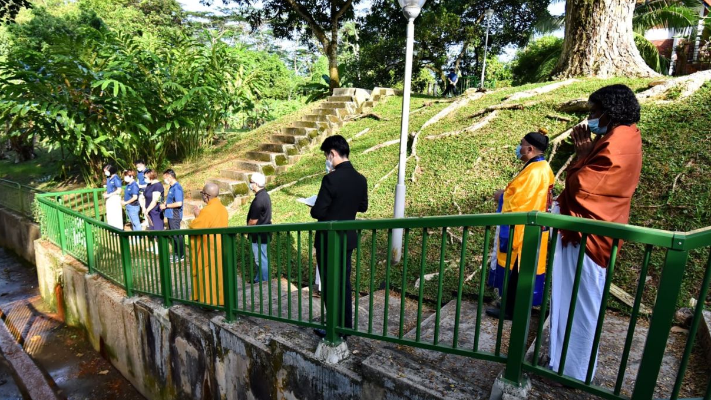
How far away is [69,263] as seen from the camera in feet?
19.9

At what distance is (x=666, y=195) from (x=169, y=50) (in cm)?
1042

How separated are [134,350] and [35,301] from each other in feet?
13.2

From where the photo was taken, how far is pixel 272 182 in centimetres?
937

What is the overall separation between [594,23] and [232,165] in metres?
8.01

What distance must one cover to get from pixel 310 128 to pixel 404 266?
9179 millimetres

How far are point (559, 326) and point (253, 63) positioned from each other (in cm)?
1111

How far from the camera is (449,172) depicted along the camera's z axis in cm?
667

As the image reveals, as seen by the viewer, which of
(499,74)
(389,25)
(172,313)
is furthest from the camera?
(499,74)

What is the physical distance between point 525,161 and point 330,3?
12.6 metres

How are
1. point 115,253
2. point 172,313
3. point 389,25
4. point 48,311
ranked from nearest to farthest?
1. point 172,313
2. point 115,253
3. point 48,311
4. point 389,25

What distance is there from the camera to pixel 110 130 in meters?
8.90

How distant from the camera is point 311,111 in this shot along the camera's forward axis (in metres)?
12.1

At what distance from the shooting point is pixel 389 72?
20.6 m

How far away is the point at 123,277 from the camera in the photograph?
4.74 metres

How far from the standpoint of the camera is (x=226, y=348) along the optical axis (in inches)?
138

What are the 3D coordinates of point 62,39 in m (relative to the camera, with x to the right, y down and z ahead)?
(-6.19, -3.38, 8.76)

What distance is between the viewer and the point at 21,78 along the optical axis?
318 inches

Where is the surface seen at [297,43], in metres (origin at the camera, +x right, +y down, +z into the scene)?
(-6.47, -17.23, 46.53)

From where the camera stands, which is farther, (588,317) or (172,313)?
(172,313)

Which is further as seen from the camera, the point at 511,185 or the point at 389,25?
the point at 389,25

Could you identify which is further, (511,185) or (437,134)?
(437,134)

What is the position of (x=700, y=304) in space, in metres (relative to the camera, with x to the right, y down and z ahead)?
(1.29, 0.39, 1.61)
